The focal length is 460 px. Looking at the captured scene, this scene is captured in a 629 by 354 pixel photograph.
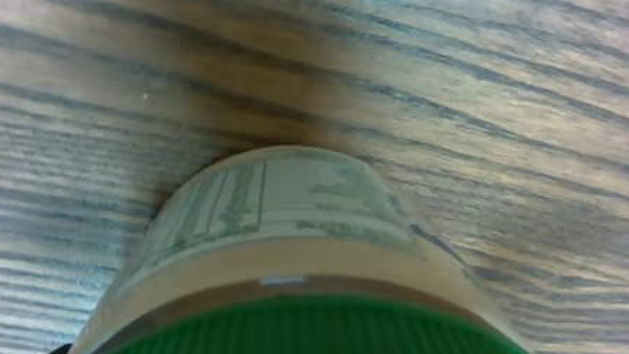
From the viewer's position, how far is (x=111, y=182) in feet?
0.325

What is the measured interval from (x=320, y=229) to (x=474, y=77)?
0.052 m

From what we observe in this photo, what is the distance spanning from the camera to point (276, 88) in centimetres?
9.6

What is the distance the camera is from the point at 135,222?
102mm

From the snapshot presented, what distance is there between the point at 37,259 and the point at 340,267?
7.8 centimetres

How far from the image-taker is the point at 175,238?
0.257 feet

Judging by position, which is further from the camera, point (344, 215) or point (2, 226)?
point (2, 226)

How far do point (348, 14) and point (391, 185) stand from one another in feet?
0.121

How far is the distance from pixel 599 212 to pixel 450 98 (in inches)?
1.87

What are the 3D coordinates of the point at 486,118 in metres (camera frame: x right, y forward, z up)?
(0.037, 0.102, 0.013)

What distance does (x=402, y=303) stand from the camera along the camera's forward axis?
61 millimetres

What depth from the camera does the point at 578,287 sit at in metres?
0.117

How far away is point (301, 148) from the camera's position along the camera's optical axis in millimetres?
100

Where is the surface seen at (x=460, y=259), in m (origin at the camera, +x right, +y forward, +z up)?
(0.034, 0.108, -0.019)

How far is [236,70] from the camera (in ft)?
0.311

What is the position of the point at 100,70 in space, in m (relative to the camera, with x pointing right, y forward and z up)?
(-0.043, 0.092, 0.021)

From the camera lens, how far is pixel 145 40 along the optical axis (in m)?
0.091

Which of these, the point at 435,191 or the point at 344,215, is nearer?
the point at 344,215

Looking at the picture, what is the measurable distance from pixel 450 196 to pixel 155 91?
0.225ft

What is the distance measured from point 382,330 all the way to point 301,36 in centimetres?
6.1
